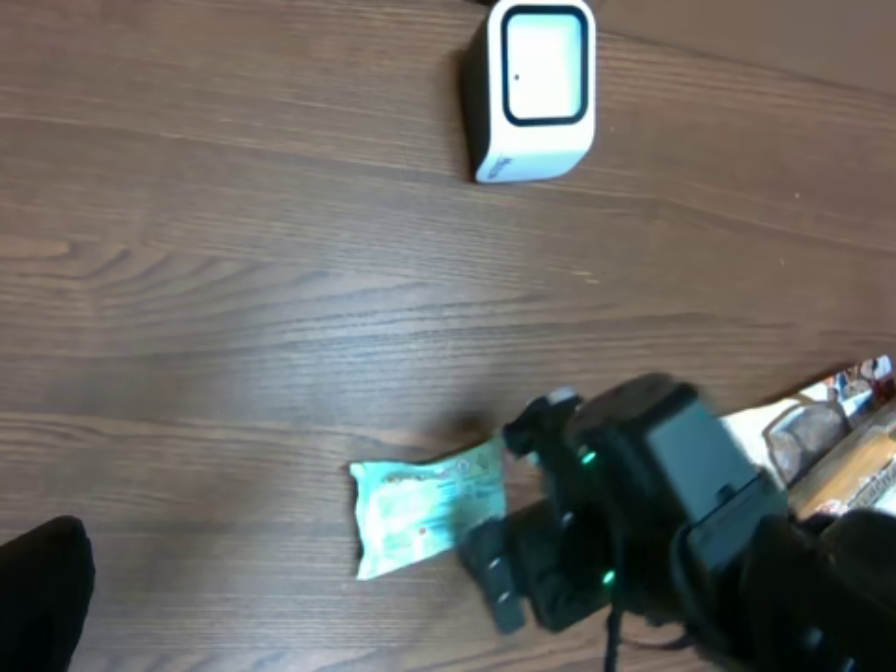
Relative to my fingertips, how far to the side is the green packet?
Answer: 1.7cm right
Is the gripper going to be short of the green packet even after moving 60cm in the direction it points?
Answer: no
